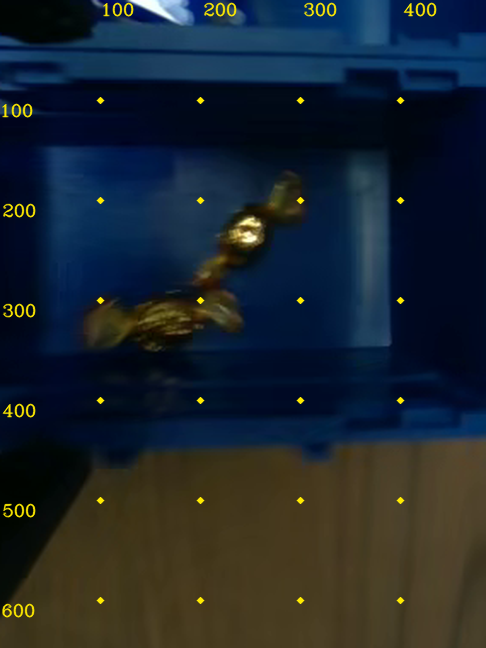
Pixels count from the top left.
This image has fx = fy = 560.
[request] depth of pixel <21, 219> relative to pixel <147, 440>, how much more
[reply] 69 millimeters
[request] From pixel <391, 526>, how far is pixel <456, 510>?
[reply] 28 millimeters
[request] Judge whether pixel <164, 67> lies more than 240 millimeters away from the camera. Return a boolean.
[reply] False
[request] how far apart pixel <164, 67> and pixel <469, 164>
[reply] 88 millimeters
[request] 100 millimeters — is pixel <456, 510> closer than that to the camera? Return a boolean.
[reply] False
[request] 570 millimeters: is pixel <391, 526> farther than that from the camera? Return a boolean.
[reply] False
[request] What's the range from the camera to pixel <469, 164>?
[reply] 151 millimeters
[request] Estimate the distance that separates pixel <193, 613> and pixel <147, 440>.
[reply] 135 millimeters
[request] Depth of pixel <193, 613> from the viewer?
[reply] 242 millimeters
